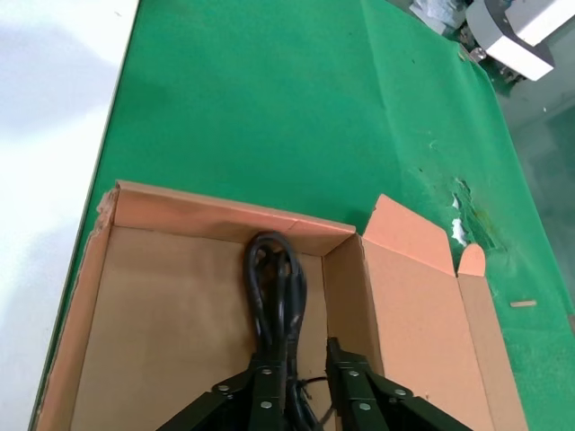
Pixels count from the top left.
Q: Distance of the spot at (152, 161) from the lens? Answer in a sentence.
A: The camera's distance to the spot at (152, 161) comes out to 27.7 cm.
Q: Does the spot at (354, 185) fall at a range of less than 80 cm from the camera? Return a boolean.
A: true
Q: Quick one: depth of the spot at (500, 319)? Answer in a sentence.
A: In camera coordinates, the spot at (500, 319) has a depth of 39.3 cm.
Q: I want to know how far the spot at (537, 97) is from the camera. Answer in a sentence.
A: Looking through the camera, the spot at (537, 97) is about 286.3 cm away.
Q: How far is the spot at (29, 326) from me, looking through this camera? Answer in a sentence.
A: From where the picture was taken, the spot at (29, 326) is about 19.2 cm away.
